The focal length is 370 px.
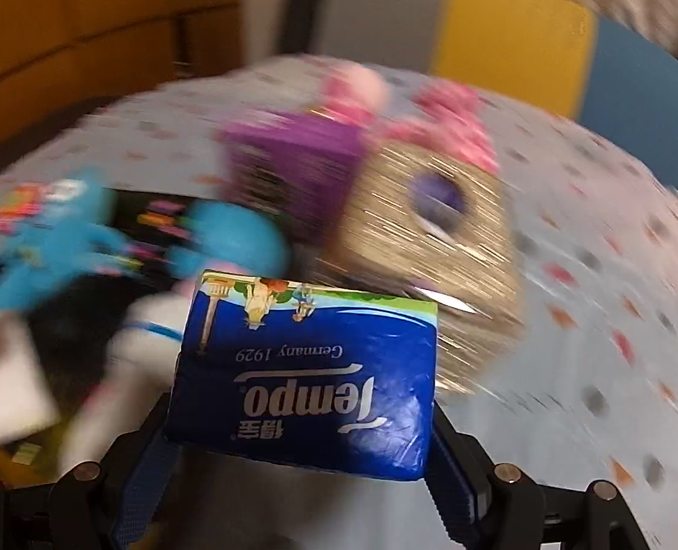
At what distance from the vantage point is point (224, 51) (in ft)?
4.080

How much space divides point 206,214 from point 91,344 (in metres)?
0.125

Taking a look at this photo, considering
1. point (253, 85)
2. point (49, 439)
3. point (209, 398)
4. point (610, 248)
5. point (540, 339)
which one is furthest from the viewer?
point (253, 85)

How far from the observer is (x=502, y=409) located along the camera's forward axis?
25.0 cm

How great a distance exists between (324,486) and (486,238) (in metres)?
0.180

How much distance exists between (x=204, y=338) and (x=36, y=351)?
0.166 meters

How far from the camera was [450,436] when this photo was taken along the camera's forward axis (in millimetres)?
91

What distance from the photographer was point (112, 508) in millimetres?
55

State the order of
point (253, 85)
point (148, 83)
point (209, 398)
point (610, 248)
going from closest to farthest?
point (209, 398) → point (610, 248) → point (253, 85) → point (148, 83)

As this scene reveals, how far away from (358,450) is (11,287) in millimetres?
309

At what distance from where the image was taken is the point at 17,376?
0.502 ft

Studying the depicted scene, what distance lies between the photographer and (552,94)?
0.728 m

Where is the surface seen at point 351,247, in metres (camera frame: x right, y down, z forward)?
(0.007, -0.015, 0.200)

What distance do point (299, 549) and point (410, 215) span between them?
0.678 ft

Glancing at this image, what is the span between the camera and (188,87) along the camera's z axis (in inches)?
27.83

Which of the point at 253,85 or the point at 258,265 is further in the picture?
the point at 253,85

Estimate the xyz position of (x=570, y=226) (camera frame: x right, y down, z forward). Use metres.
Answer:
(0.318, -0.070, 0.435)

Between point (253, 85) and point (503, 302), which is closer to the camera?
point (503, 302)

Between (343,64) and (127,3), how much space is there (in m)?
0.722

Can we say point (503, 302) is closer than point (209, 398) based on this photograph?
No

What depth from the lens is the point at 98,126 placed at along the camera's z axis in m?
0.575

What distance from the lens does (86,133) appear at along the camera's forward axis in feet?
1.820

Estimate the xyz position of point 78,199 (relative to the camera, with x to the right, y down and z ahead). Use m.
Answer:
(-0.225, -0.071, 0.263)
